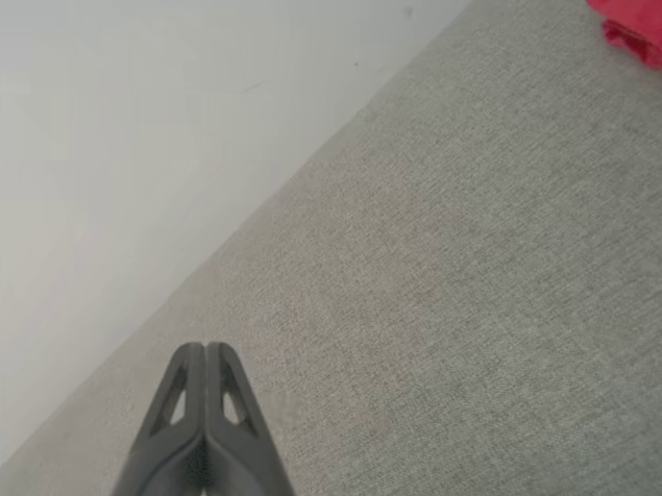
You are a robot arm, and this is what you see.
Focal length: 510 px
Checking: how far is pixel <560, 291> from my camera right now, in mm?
189 mm
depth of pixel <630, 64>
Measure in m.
0.228 m
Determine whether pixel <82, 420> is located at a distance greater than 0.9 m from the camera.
no
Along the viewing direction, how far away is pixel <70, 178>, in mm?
531 mm
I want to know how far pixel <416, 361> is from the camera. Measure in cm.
20.7 cm
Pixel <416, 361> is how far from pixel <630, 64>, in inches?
5.5 in
